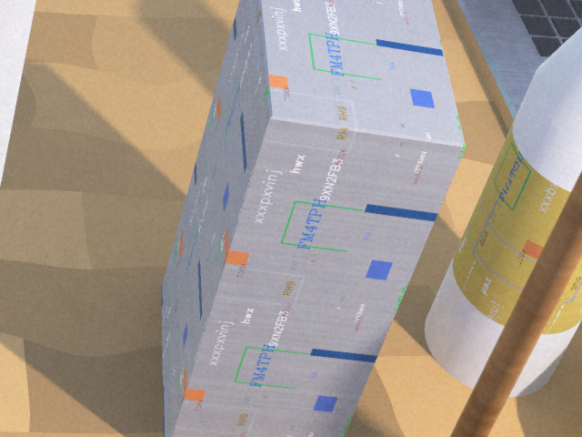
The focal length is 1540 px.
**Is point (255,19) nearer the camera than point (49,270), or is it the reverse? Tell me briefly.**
In the comparison between point (255,19) and point (49,270), the closer to the camera is point (255,19).

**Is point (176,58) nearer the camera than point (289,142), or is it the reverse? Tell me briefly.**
In the comparison between point (176,58) and point (289,142), the closer to the camera is point (289,142).

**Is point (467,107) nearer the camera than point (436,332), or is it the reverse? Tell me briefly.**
In the comparison between point (467,107) and point (436,332), the closer to the camera is point (436,332).

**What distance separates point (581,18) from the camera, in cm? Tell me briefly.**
From the lens, point (581,18) is about 87.0cm away.

